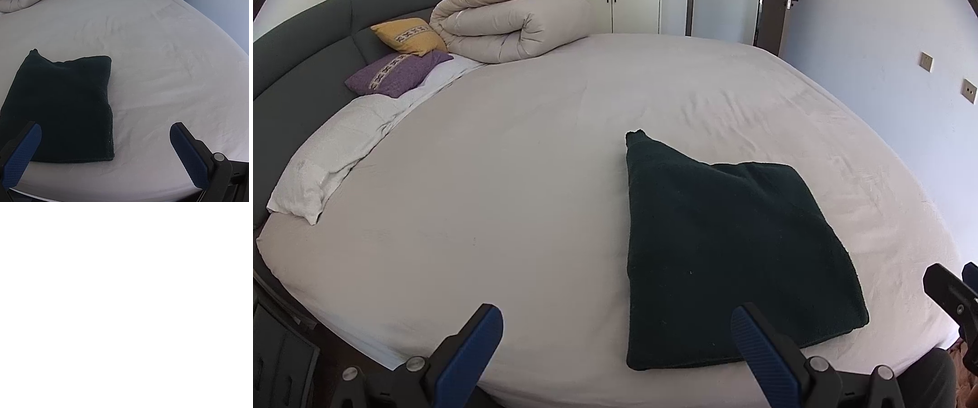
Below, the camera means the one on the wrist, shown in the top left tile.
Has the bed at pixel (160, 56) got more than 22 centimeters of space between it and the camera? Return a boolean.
true

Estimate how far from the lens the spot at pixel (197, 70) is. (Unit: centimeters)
40.5 centimeters

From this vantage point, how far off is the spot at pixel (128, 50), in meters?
0.472 meters

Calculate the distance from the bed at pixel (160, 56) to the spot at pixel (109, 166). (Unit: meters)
0.339 meters

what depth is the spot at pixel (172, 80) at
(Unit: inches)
15.0 inches

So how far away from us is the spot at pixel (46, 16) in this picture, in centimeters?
72.3 centimeters

